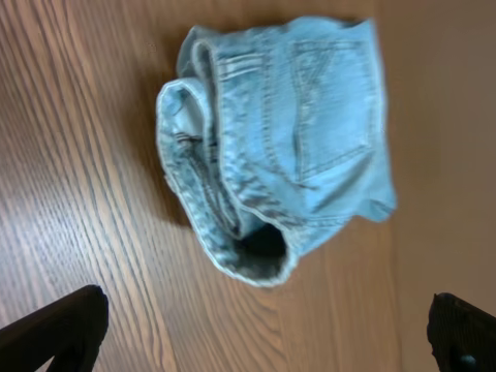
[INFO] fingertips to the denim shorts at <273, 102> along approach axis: 21 cm
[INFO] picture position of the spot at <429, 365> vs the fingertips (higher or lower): lower
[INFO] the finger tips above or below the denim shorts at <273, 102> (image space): below
